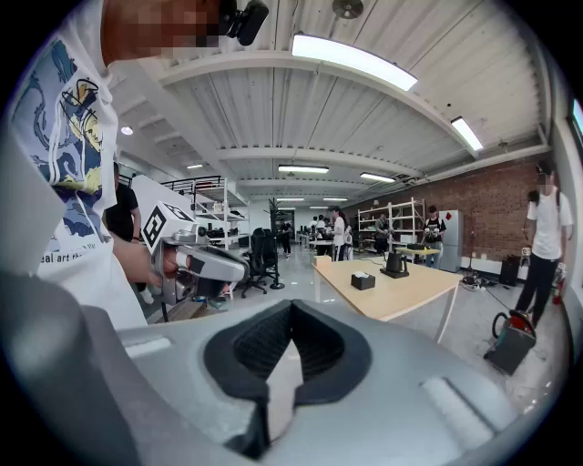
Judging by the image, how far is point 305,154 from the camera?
269.4 cm

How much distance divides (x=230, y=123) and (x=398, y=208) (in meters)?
5.48

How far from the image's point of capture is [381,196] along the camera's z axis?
16.426ft

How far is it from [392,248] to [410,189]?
2.12 meters

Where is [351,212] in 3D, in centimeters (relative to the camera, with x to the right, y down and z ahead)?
(267.5, -83.6, 591.5)

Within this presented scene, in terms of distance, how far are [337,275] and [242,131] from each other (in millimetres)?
2632

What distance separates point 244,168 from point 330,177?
2.75 meters

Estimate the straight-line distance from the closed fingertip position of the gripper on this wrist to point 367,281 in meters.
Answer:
0.83

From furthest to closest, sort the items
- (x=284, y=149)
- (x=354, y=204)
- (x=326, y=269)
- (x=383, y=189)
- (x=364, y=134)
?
(x=354, y=204) > (x=383, y=189) > (x=284, y=149) > (x=364, y=134) > (x=326, y=269)

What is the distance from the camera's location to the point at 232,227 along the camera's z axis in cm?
376.3

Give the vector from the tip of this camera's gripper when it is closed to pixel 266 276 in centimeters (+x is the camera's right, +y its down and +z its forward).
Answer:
(-58.2, 99.2, 294.3)

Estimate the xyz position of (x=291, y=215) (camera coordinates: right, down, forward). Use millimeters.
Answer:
(-4, -623, 5406)

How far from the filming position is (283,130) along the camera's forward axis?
2.11 m

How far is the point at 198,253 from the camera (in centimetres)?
15.3

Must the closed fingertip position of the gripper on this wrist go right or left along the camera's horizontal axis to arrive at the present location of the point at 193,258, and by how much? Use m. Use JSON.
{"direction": "left", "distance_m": 0.119}

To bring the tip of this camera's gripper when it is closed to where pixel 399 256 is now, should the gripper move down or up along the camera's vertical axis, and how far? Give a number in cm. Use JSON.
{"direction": "down", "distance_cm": 14.2}

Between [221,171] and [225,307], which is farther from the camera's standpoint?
[221,171]

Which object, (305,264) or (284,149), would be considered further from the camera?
(305,264)

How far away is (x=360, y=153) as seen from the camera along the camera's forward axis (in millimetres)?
2813

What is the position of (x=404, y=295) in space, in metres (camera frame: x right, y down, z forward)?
(0.630, 0.363, 0.606)

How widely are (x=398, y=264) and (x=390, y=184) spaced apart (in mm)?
4650

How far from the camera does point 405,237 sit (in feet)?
11.71

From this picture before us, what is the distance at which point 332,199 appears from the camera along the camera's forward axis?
540.5 cm

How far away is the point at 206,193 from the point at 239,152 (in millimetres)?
1092

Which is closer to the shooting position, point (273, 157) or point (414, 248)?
point (414, 248)

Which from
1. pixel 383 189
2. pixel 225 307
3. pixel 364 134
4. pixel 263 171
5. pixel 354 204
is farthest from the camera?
pixel 354 204

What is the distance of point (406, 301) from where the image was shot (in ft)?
1.78
